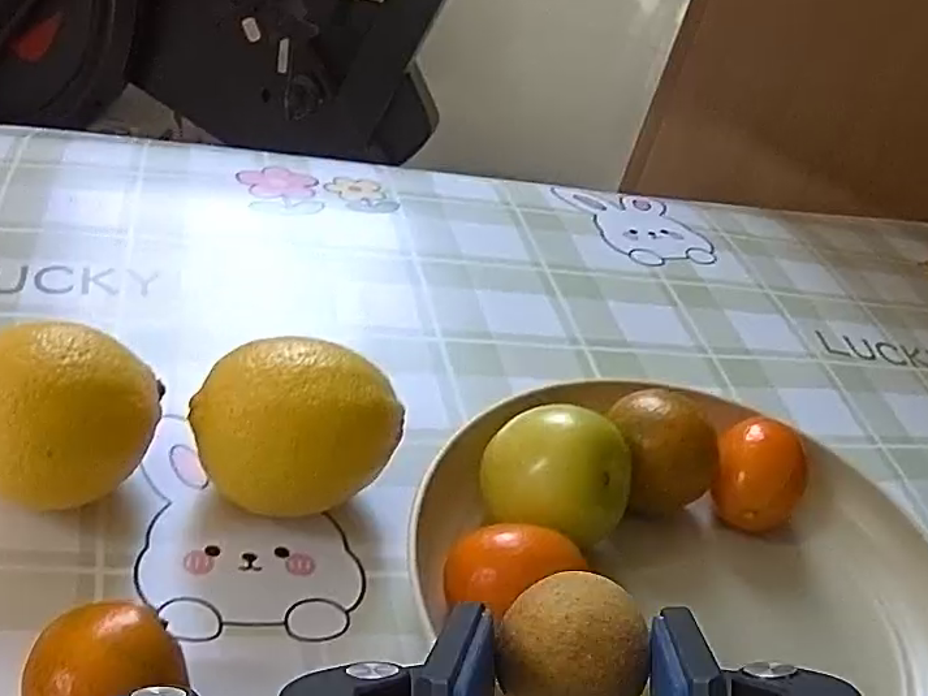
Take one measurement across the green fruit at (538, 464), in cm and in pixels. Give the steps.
True span ≈ 4.5 cm
Edges: (486, 449), (629, 491)
Span in pixels = √((629 - 486)² + (491 - 449)²) = 149 px
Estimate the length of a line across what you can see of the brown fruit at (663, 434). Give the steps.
True span ≈ 4.1 cm
Edges: (652, 388), (682, 508)
Span in pixels = √((682 - 652)² + (508 - 388)²) = 124 px
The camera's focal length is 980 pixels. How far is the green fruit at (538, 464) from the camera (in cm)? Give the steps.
Depth = focal length · true span / span in pixels = 980 · 4.5 / 149 = 29.6 cm
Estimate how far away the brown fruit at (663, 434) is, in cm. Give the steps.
Depth = focal length · true span / span in pixels = 980 · 4.1 / 124 = 32.4 cm
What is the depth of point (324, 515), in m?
0.297
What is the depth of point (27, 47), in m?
1.027
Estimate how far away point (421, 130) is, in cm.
108.9
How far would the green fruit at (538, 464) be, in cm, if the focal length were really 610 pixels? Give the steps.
Depth = focal length · true span / span in pixels = 610 · 4.5 / 149 = 18.4 cm
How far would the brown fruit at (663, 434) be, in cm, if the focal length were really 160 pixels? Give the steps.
Depth = focal length · true span / span in pixels = 160 · 4.1 / 124 = 5.3 cm
